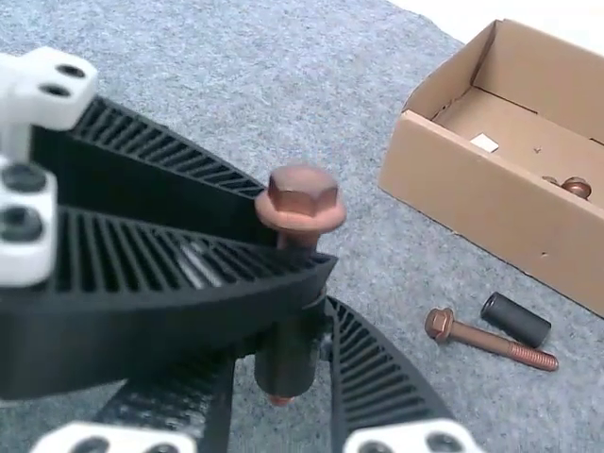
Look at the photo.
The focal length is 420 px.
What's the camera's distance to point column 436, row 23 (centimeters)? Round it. 48cm, roughly.
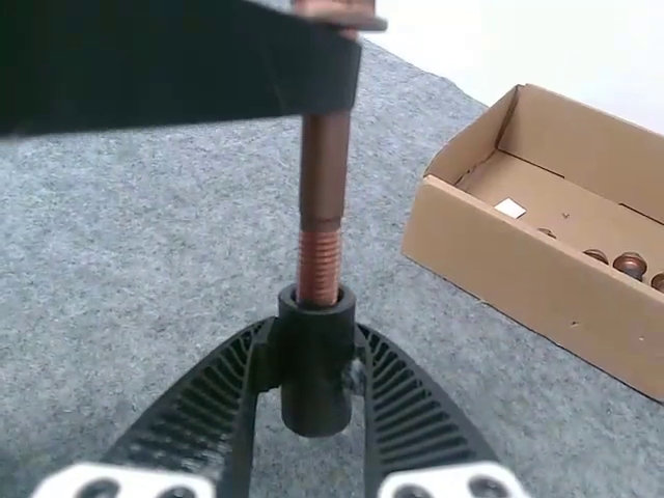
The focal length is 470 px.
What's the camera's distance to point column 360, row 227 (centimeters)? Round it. 34cm, roughly.
